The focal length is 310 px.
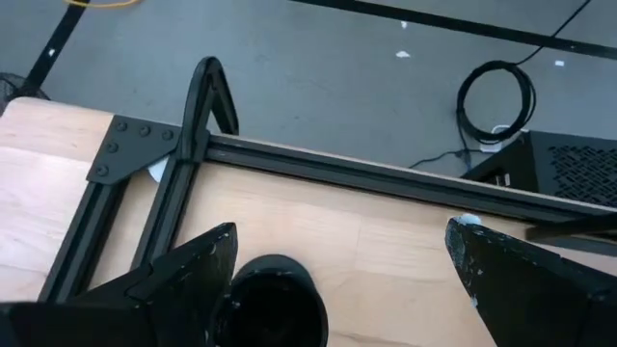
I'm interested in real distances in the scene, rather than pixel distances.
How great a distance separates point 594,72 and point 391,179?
1.71m

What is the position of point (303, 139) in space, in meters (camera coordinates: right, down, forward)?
(-0.030, -0.147, 1.224)

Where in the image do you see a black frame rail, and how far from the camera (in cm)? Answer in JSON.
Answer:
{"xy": [386, 178], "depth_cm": 26.5}

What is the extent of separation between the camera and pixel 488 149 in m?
1.24

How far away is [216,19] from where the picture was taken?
1397 mm

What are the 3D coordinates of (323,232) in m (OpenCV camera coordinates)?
(0.010, 0.047, 0.260)

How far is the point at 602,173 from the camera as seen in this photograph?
0.60 m

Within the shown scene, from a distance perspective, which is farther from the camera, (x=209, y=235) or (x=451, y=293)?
(x=451, y=293)

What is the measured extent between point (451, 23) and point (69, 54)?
5.549 ft

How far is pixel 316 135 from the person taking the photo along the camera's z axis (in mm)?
1230

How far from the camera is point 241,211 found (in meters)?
0.26

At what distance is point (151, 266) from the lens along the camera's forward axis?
7.2cm

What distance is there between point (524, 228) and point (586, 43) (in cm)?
172.9

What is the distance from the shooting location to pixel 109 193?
0.793 feet

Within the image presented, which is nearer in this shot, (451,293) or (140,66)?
(451,293)

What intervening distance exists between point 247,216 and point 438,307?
17.0 cm

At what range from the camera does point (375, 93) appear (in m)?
1.30
